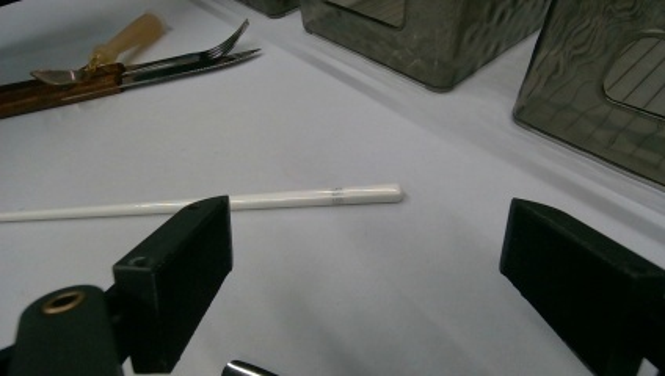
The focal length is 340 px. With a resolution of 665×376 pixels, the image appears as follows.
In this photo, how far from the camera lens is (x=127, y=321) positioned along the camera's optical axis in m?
0.060

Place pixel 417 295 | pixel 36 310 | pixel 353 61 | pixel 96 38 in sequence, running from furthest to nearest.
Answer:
pixel 96 38 > pixel 353 61 > pixel 417 295 > pixel 36 310

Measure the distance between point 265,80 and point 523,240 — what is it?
21.0 cm

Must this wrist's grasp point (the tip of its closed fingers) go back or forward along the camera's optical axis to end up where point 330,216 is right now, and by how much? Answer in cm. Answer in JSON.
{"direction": "forward", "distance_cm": 5.1}

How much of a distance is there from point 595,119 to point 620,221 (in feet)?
0.164

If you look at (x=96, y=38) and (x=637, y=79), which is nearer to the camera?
(x=637, y=79)

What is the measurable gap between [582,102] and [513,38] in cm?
9.8

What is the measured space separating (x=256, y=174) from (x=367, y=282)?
0.086 meters

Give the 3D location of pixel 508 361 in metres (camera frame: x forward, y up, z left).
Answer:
(0.116, -0.059, -0.060)

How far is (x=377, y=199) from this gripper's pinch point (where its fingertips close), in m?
0.056

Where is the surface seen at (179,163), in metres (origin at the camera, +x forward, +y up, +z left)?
(0.199, 0.014, 0.089)

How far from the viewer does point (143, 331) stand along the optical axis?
0.061m

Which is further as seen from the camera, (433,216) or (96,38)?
(96,38)

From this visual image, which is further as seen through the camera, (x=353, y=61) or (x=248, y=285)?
(x=353, y=61)

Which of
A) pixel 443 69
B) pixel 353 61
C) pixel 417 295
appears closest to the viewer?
pixel 417 295

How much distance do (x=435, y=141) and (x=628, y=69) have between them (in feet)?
0.281

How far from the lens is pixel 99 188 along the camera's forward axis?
7.54 inches

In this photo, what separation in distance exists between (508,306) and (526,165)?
0.079 m

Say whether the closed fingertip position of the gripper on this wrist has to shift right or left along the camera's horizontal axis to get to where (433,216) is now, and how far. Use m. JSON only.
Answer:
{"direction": "right", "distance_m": 0.038}

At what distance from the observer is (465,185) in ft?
0.549

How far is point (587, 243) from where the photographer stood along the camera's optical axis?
7.0 centimetres

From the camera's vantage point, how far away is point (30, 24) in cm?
36.2

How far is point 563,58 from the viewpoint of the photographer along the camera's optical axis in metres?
0.159

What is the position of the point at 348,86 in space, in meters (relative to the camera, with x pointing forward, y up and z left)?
(0.232, 0.069, -0.011)

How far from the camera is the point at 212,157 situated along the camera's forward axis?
19.9 centimetres

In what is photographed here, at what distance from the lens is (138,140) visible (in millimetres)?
217

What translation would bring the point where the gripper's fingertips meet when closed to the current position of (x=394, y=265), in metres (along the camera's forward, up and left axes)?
(0.031, -0.026, -0.017)
